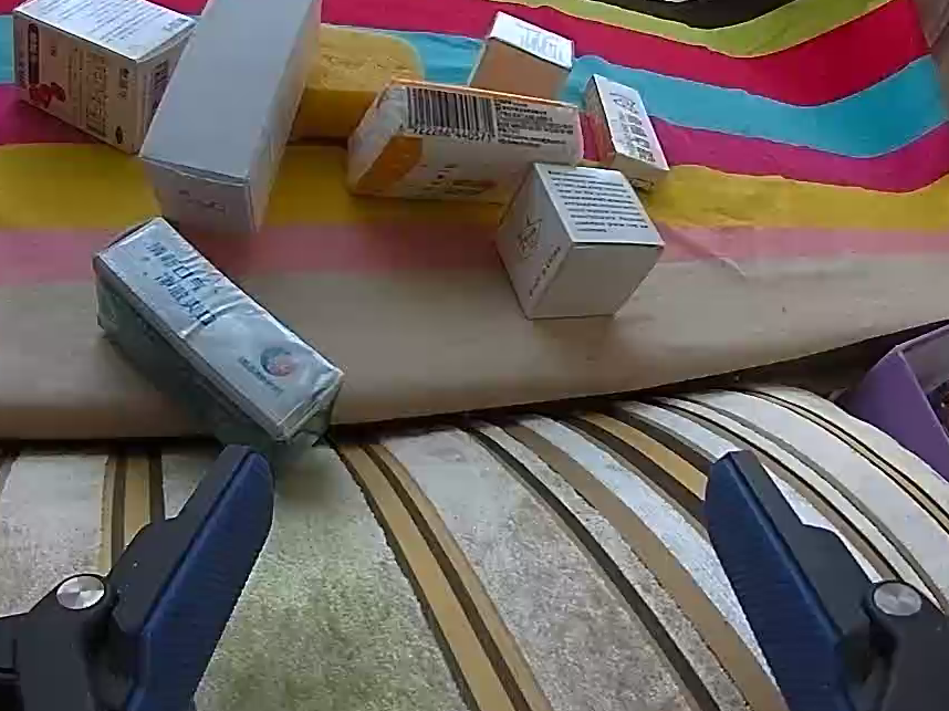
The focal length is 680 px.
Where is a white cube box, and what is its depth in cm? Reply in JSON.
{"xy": [579, 239], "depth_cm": 21.5}
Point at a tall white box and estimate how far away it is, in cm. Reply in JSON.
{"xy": [233, 97], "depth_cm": 18.8}
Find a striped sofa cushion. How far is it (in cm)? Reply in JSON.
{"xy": [452, 667], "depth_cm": 12.1}
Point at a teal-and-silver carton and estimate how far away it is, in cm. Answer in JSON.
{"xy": [216, 337], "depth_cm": 15.2}
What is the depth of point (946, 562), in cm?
16.5
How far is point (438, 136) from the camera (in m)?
0.22
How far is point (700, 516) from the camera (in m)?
0.17
